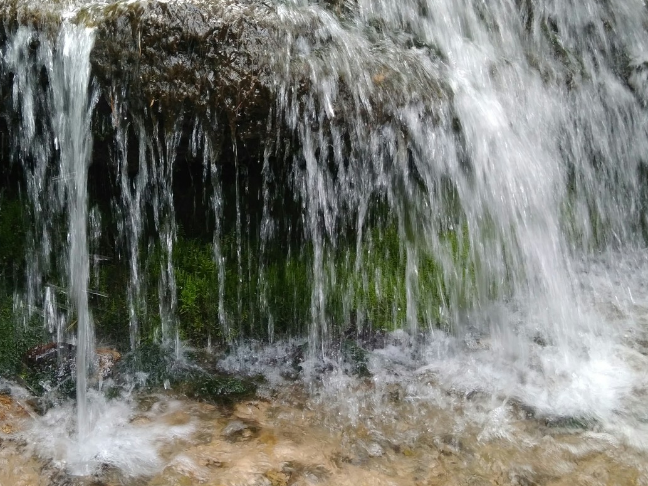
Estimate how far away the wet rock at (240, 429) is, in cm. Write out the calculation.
Endpoints: (222, 430), (260, 430)
True span ≈ 15.8 cm
Apparent span = 260 - 222 = 38 px
Focal length ≈ 650 px
Distance from the camera = focal length · true span / apparent span = 650 · 15.8 / 38 = 270.3 cm
